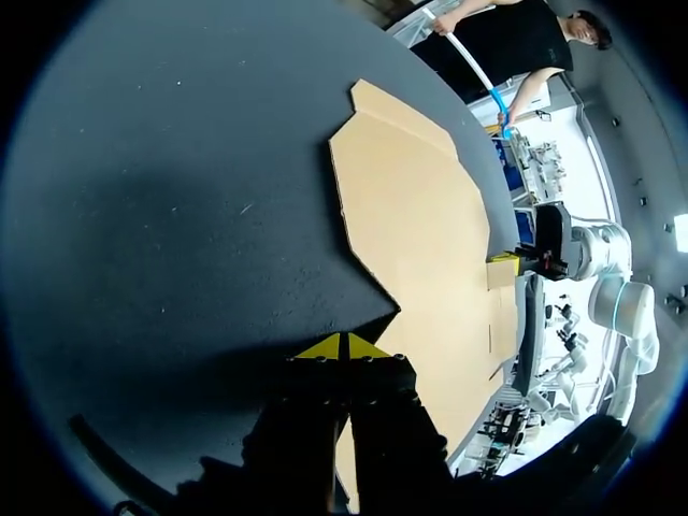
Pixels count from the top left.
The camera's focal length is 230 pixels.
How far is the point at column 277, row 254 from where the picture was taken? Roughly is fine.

I'd estimate 4 inches.

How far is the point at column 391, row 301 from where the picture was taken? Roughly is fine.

I'd estimate 5 inches.

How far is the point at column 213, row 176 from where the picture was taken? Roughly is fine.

I'd estimate 3 inches.

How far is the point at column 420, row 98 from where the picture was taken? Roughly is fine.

I'd estimate 9 inches.

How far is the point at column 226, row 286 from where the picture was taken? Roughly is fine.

I'd estimate 3 inches.

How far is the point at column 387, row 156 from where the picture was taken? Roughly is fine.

I'd estimate 6 inches.

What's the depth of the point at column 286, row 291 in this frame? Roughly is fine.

I'd estimate 4 inches.

